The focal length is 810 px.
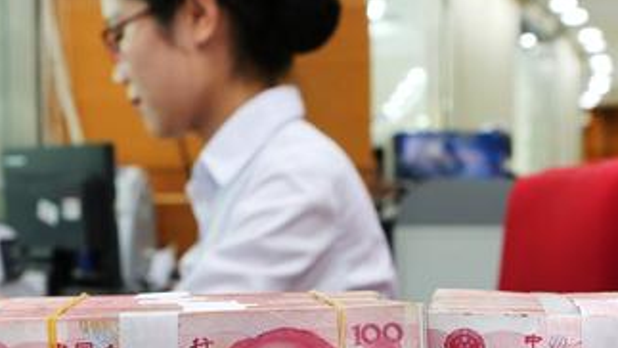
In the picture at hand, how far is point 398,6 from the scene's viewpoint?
6637 mm

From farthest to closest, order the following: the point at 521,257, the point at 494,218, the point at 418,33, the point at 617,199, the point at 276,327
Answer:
the point at 418,33
the point at 494,218
the point at 521,257
the point at 617,199
the point at 276,327

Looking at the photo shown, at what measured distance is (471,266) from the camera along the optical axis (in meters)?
2.93

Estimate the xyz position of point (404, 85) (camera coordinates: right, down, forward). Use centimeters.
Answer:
(74, -68, 636)

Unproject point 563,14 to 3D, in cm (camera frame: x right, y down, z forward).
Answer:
(257, -160, 839)

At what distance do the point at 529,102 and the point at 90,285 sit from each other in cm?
715

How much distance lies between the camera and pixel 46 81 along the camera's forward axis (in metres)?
3.26

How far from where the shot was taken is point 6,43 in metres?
3.08

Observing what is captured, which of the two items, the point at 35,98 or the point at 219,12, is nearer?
the point at 219,12

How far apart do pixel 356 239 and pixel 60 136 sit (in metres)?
2.44

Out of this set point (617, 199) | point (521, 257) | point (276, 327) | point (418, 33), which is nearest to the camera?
point (276, 327)

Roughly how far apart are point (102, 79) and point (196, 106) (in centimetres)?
214

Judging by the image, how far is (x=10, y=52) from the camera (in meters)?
3.10

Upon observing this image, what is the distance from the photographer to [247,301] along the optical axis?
0.48 meters

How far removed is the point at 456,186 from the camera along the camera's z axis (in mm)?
2972

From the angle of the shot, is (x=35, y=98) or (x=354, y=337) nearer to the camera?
(x=354, y=337)

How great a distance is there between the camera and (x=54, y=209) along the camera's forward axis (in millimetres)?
2385

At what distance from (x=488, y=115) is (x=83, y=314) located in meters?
6.70

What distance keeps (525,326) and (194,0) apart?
3.01 ft

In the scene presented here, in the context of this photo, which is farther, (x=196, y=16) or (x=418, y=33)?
(x=418, y=33)

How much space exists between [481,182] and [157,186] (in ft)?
4.14

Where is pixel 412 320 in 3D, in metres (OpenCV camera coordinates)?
(0.06, 0.08, 0.44)

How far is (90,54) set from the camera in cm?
334
